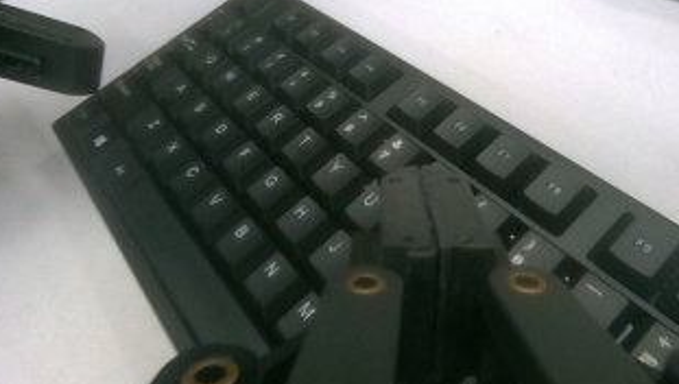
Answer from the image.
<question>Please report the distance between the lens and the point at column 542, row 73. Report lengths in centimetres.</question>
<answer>19cm</answer>
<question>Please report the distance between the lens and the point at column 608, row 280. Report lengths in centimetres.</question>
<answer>12cm</answer>
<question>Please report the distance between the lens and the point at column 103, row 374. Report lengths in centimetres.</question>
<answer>17cm</answer>
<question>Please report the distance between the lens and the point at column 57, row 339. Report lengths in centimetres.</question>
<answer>18cm</answer>
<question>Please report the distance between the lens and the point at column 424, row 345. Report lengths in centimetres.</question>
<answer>8cm</answer>
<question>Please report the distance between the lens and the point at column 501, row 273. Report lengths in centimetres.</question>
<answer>7cm</answer>
